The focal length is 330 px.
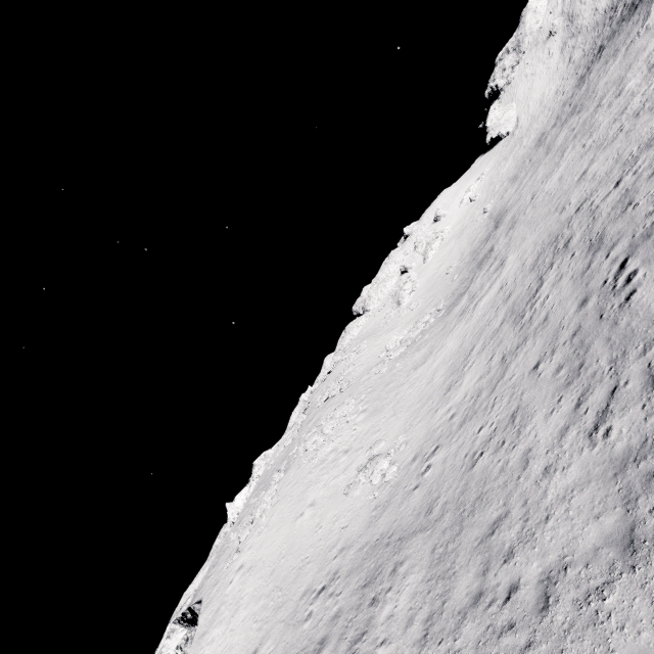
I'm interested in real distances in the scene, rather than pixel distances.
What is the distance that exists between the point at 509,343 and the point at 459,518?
952 cm

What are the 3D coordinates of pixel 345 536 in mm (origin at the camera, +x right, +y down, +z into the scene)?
(1045, 11610, 18078)

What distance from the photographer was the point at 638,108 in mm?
23484

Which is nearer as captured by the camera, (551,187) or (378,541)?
(378,541)

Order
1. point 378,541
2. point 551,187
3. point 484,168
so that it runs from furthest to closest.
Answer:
point 484,168
point 551,187
point 378,541

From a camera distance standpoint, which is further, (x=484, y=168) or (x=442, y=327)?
(x=484, y=168)

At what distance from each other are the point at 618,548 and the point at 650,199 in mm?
14099

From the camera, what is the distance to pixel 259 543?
2720 centimetres

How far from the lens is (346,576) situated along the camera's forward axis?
1527cm

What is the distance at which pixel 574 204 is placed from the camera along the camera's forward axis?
70.5 ft

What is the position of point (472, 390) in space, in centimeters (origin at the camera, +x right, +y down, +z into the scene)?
(786, 345, 1764)

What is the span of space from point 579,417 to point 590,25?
87.1 metres

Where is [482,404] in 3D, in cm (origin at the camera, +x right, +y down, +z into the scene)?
(744, 368, 1561)

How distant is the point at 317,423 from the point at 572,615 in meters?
32.3

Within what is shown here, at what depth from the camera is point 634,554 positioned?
6102mm

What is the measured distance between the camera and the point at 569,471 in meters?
8.65

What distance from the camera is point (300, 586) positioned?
59.8 feet

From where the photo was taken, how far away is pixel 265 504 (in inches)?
1235

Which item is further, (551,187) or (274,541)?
(551,187)

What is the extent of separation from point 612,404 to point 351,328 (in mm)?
68060

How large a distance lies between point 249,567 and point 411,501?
1769 cm

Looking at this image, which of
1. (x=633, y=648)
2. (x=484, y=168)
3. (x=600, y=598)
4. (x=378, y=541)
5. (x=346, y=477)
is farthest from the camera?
(x=484, y=168)

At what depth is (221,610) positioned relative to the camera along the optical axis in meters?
24.4
